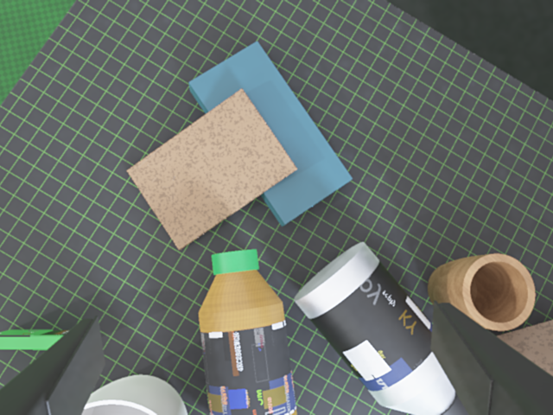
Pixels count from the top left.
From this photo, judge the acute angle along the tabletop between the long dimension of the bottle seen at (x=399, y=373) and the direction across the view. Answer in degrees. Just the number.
50
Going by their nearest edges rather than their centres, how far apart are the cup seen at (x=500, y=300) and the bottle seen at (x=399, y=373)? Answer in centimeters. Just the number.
1.5
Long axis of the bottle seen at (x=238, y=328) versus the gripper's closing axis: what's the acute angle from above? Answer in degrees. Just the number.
85
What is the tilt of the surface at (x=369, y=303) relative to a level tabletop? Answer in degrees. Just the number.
3
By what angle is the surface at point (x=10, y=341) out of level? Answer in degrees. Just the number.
1
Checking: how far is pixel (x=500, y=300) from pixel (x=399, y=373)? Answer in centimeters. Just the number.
9.4
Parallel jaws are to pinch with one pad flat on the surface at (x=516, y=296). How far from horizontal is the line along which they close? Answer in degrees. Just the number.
1
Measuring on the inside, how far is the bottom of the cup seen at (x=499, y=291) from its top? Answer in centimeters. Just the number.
5.7
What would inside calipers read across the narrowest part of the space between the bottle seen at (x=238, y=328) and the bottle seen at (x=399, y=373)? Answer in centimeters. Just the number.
0.8
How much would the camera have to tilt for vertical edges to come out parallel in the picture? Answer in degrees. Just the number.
80
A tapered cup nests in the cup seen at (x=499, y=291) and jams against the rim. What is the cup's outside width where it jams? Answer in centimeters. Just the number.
3.8
